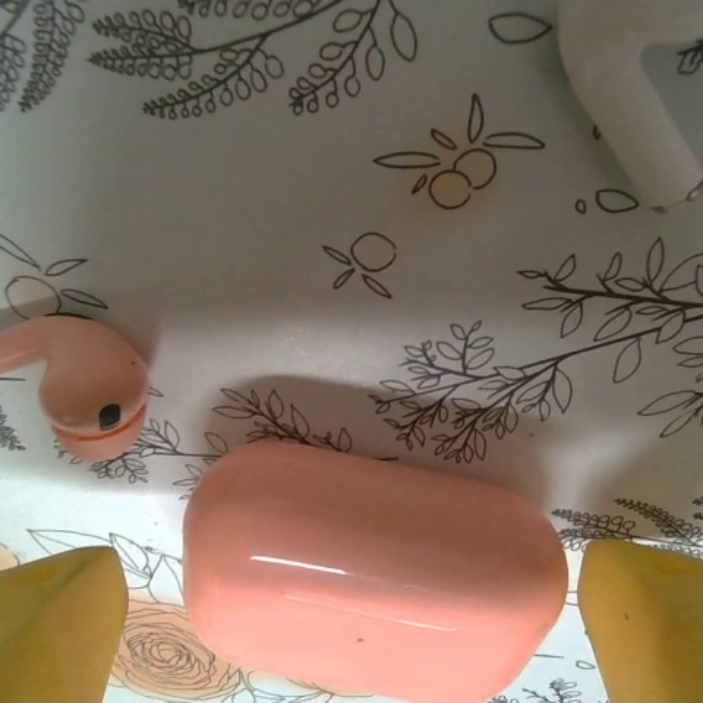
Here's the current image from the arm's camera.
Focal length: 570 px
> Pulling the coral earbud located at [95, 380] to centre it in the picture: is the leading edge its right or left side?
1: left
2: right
2
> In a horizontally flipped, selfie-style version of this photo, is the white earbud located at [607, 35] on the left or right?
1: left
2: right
1
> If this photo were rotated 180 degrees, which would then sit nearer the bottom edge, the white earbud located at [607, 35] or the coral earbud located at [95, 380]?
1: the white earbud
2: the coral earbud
1
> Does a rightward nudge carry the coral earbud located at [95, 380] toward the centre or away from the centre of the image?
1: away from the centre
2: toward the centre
2
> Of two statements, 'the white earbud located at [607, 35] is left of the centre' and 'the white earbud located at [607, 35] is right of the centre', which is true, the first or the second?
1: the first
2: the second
2
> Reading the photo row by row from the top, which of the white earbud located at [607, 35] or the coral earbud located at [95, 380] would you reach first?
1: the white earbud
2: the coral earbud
1
